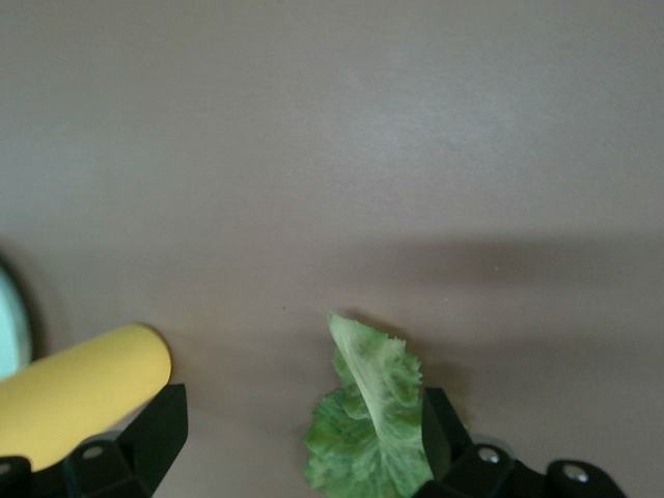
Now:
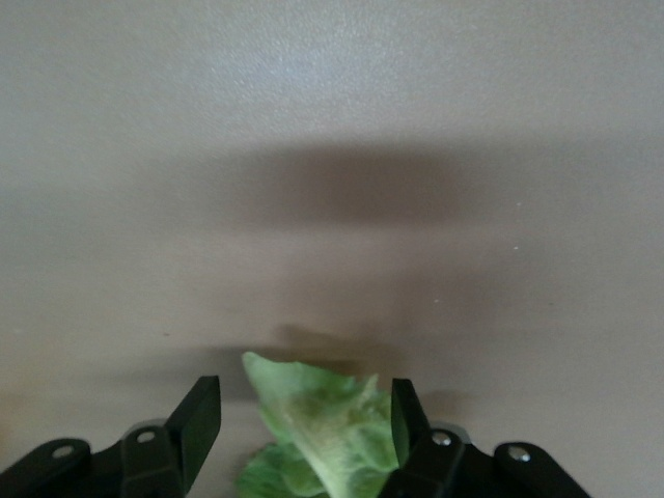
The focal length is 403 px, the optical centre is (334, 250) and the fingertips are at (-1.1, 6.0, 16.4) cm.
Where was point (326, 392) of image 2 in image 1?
[371, 342]
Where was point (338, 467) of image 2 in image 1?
[376, 396]
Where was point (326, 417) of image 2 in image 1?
[370, 357]
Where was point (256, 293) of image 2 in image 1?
[338, 285]
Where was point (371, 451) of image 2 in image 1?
[399, 392]
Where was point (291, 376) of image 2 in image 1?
[351, 328]
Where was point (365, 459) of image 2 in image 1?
[394, 395]
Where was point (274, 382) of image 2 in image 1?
[342, 331]
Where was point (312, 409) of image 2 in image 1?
[362, 350]
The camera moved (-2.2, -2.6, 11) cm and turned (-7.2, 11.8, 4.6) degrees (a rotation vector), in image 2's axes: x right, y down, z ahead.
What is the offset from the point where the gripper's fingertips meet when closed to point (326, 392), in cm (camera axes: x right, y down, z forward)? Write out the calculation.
Same point in image 1: (371, 342)
Lens distortion: small
With the camera's turn undone = (371, 342) rotated by (7.2, -11.8, -4.6) degrees = (293, 290)
Disparity in y = 290 - 392 = -102 px
Pixels from centre = 290 - 250 = 40 px
Depth = (focal length * move down - pixels from centre * move ahead) / disparity = (403 * (-2.6) - 40 * 11) / (-102) = (-1047.8 - 440) / (-102) = -1487.8 / (-102) = 14.6 cm
Right of the camera = (x - centre x) * depth / focal length = (326 - 334) * 14.6 / 403 = -0.3 cm
Down from the camera = (y - centre y) * depth / focal length = (392 - 250) * 14.6 / 403 = 5.1 cm
From the fingertips = (right, down, depth) - fingertips = (-0.3, 5.1, 14.6) - (-1.1, 6.0, 16.4) = (0.8, -0.9, -1.8) cm
Between the fingers? maybe
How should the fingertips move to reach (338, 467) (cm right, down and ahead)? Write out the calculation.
Same point in image 1: (376, 396)
Lens distortion: small
With the camera's turn undone = (376, 396) rotated by (7.2, -11.8, -4.6) degrees = (302, 340)
Disparity in y = 340 - 467 = -127 px
Pixels from centre = 340 - 250 = 90 px
Depth = (focal length * move down - pixels from centre * move ahead) / disparity = (403 * (-2.6) - 90 * 11) / (-127) = (-1047.8 - 990) / (-127) = -2037.8 / (-127) = 16.0 cm
Right of the camera = (x - centre x) * depth / focal length = (338 - 334) * 16.0 / 403 = 0.2 cm
Down from the camera = (y - centre y) * depth / focal length = (467 - 250) * 16.0 / 403 = 8.6 cm
From the fingertips = (right, down, depth) - fingertips = (0.2, 8.6, 16.0) - (-1.1, 6.0, 16.4) = (1.3, 2.6, -0.4) cm
Between the fingers? no
